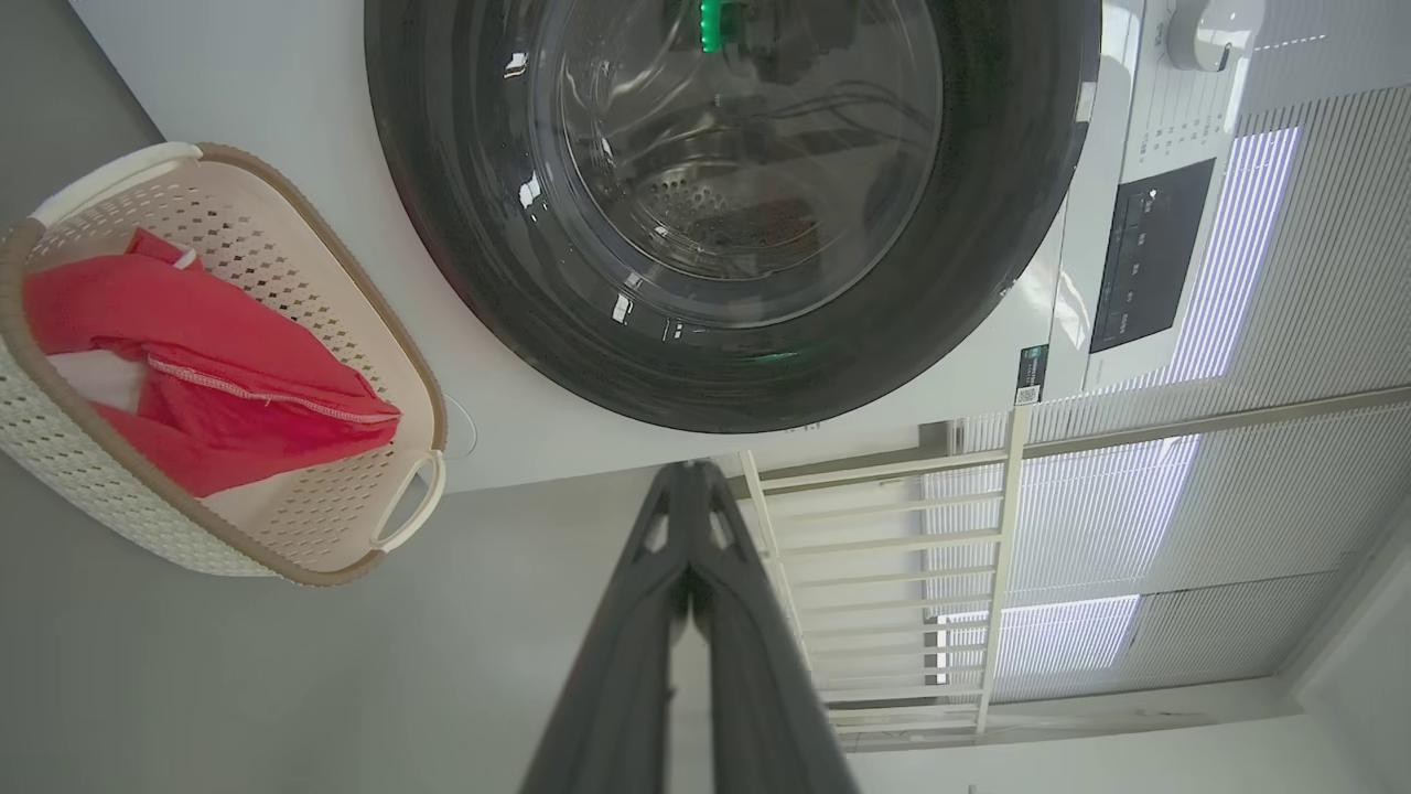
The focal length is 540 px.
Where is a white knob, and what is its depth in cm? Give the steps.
Position in the image: (1213, 29)
Edge pixels: (1167, 35), (1253, 35)
Apparent span = 1253 - 1167 = 86 px
Actual span ≈ 5.7 cm
Depth = focal length * actual span / apparent span = 540 * 5.7 / 86 = 35.8 cm
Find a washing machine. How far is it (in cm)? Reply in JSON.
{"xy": [762, 224], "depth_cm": 47.2}
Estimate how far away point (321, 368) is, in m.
0.43
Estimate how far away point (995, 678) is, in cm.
266.7
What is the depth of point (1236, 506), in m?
1.84
